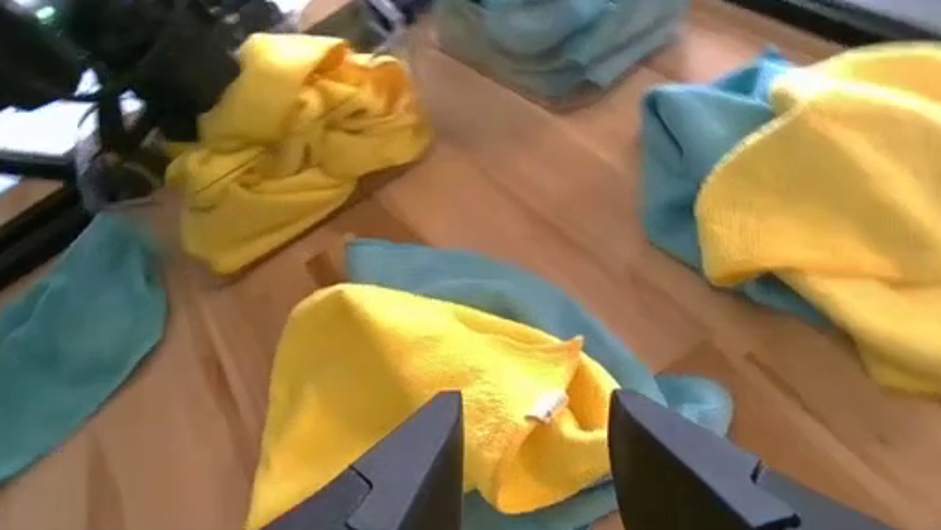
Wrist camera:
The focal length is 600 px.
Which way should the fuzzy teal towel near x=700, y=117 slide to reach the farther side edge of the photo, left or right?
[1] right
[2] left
[2]
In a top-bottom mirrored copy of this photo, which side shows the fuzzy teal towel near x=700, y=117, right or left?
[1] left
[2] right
[2]
